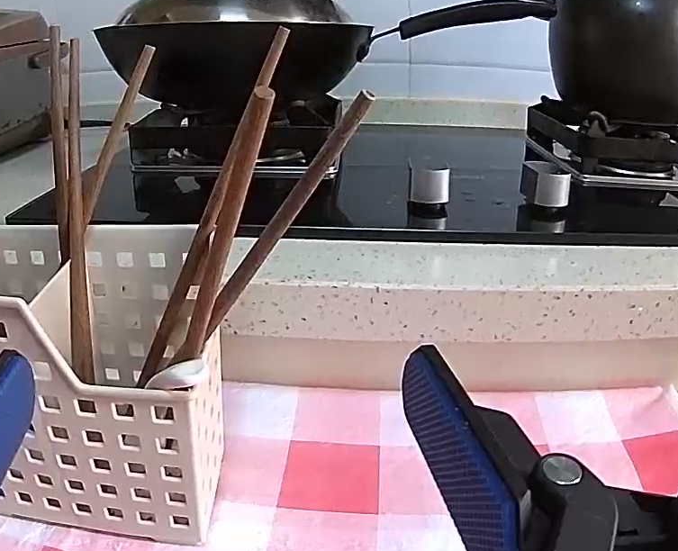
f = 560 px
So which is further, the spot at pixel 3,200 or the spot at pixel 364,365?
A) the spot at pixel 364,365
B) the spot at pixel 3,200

B) the spot at pixel 3,200

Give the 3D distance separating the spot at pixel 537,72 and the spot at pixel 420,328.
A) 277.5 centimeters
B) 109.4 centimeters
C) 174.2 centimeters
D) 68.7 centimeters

D) 68.7 centimeters

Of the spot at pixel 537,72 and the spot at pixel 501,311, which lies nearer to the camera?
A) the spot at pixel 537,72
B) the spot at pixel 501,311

B) the spot at pixel 501,311

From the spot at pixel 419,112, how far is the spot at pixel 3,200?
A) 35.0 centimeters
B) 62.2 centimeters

B) 62.2 centimeters

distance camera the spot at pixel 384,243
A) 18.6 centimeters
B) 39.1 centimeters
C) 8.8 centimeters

B) 39.1 centimeters

